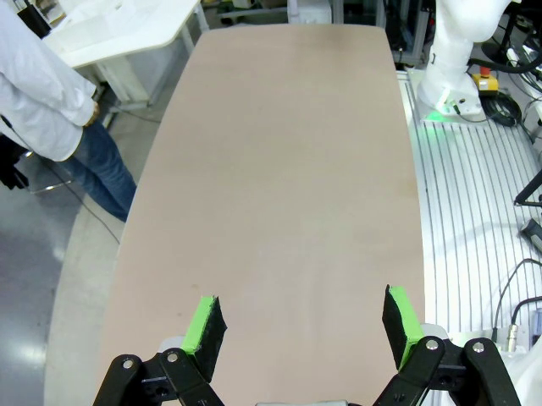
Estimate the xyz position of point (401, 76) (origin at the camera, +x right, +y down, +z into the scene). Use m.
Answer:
(0.439, -0.445, 0.908)

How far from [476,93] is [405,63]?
4.714 feet

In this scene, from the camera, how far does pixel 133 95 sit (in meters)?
2.129

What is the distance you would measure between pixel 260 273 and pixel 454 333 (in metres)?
0.449

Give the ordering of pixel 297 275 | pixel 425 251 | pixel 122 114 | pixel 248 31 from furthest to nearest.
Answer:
pixel 122 114
pixel 248 31
pixel 425 251
pixel 297 275

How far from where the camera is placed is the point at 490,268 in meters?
0.596

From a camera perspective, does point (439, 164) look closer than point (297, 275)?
No

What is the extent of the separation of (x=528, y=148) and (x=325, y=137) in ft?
2.332

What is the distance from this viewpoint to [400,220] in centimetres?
54.5

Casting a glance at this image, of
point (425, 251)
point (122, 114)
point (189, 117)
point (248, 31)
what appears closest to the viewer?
point (425, 251)

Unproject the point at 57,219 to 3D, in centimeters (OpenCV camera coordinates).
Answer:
(-152.8, 8.0, 181.8)

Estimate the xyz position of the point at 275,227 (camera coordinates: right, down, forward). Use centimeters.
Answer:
(0.7, 3.5, 57.2)

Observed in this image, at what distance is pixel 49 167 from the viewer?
2054mm

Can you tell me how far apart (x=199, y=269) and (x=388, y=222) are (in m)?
0.363

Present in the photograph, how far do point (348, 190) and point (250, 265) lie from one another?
23.6 cm

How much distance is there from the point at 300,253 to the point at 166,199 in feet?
1.012

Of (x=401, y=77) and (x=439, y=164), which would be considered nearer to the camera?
(x=439, y=164)

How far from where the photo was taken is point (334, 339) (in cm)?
46.8

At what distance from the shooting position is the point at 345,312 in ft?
1.593

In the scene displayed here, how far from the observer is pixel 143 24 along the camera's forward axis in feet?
3.539

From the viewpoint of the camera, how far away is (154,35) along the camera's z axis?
100.3cm

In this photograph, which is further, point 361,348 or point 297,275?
point 297,275

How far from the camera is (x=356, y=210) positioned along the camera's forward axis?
1.857 feet
